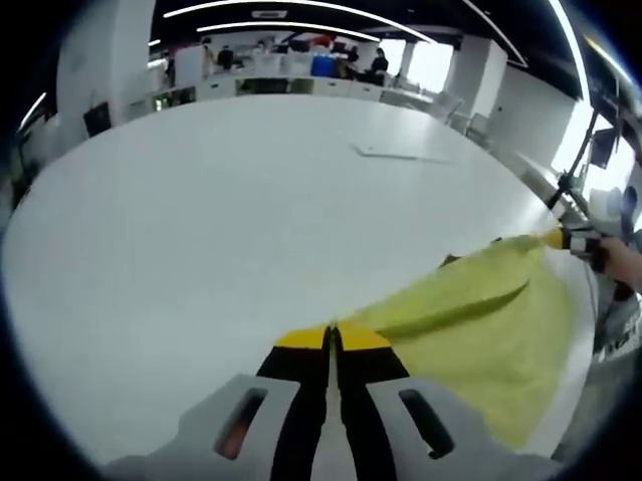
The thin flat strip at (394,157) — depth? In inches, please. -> Roughly 14.5 in from the viewpoint.
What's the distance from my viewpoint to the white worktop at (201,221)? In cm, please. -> That's 19.6 cm.
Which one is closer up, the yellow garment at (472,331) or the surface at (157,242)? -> The yellow garment at (472,331) is nearer.
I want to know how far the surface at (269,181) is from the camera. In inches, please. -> 10.1 in.
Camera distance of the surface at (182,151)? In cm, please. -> Estimated at 30.5 cm.
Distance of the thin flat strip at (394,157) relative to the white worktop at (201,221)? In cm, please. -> Around 34.3 cm, point to point.
